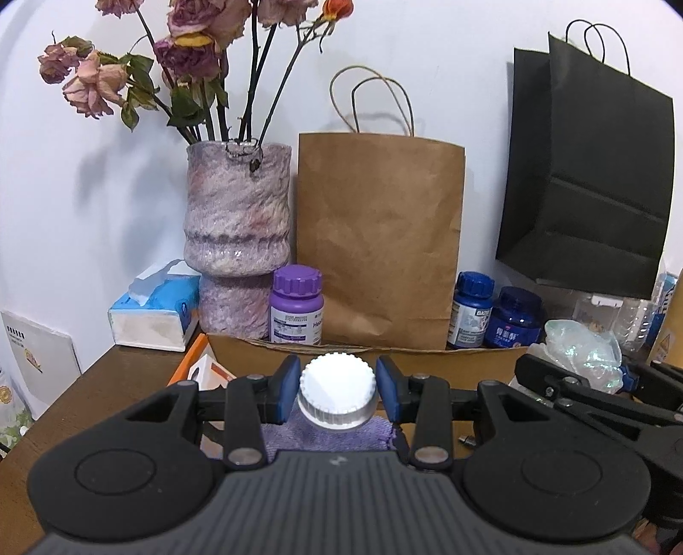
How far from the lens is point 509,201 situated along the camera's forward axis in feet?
1.26

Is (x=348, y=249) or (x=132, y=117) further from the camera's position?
(x=348, y=249)

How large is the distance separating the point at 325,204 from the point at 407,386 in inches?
11.71

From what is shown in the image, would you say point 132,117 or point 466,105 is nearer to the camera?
point 132,117

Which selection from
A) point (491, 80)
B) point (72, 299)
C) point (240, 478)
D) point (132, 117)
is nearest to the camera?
point (240, 478)

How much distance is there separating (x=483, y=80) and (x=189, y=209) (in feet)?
1.38

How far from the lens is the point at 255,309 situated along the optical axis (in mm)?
370

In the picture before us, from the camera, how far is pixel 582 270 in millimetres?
311

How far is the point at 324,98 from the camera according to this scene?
1.218 feet

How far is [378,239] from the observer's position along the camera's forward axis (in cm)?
35.9

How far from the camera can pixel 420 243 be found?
0.36 meters

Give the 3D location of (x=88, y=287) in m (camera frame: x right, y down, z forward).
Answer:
(-0.509, 0.005, 0.497)

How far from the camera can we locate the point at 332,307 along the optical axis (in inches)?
15.57

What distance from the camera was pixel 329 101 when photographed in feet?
1.22

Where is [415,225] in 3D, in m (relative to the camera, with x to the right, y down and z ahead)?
(0.086, -0.067, 0.350)

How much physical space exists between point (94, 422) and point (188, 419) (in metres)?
0.25

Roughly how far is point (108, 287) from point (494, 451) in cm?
64.7

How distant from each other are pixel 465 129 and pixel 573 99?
162mm

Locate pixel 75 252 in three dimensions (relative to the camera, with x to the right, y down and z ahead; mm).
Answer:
(-527, -64, 472)

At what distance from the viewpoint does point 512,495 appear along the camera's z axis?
42 mm

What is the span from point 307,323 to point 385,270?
0.11m

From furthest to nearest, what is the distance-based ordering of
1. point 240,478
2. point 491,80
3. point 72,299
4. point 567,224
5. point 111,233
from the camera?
point 72,299 → point 111,233 → point 491,80 → point 567,224 → point 240,478
